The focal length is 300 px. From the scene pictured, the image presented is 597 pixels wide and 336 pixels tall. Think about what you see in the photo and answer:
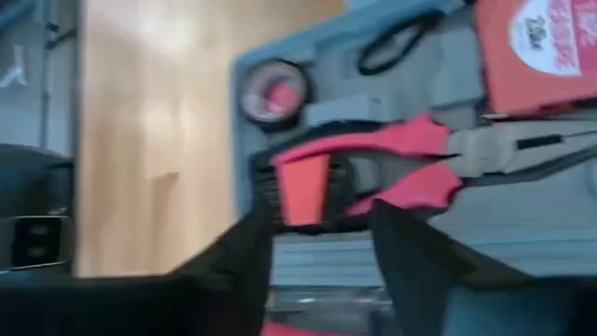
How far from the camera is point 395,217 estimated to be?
92 mm

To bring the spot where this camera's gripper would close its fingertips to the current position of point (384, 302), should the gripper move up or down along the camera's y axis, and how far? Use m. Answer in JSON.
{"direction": "down", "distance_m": 0.046}

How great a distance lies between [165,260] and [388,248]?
0.196 metres

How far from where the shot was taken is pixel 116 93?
0.943 feet

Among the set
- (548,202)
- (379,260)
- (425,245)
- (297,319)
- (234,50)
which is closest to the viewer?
(425,245)

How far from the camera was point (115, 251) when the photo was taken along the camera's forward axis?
0.848 feet

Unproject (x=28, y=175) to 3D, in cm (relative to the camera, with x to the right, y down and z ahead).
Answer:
(-25.0, 0.6, 27.8)

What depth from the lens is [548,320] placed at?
4.1cm

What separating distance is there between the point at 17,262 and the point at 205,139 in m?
0.190

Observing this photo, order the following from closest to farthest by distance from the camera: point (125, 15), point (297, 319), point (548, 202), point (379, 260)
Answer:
point (379, 260) < point (548, 202) < point (297, 319) < point (125, 15)

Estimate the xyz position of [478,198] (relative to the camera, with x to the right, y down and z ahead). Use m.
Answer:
(0.086, 0.014, 0.143)

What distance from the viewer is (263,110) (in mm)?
188

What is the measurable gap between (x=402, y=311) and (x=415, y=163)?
3.36 inches

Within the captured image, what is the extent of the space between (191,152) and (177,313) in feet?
0.691

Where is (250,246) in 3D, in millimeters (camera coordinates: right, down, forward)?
(-11, 18, 71)

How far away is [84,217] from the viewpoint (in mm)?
285

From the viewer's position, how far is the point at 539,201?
0.436 ft

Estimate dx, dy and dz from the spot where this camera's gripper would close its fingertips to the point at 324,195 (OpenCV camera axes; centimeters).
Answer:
(0.3, -0.5, 4.8)

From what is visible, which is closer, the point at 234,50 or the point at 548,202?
the point at 548,202

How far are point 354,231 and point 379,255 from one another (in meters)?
0.055

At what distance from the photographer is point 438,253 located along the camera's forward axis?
70 millimetres

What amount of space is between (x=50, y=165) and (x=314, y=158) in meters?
0.288

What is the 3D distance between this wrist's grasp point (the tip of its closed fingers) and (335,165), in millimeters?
54

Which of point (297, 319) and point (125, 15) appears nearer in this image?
point (297, 319)

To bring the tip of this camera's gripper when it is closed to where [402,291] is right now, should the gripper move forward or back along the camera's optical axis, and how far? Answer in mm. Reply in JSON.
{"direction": "back", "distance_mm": 27}

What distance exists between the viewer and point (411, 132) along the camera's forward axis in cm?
15.1

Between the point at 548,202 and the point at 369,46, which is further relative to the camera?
the point at 369,46
